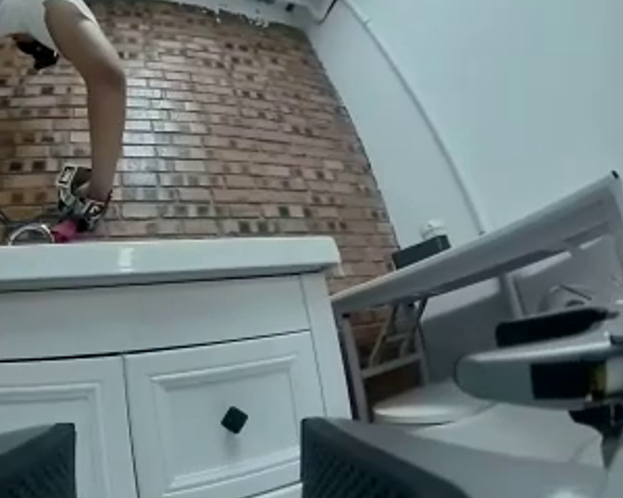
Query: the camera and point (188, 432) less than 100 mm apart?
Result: no
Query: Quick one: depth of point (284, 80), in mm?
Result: 1489 mm.
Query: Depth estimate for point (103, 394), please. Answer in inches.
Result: Around 11.8 in.
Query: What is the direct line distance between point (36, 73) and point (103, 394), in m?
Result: Somewhere around 1.274 m.
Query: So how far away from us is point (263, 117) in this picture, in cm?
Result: Point (263, 117) sits about 130.3 cm away.
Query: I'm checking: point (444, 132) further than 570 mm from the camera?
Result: yes
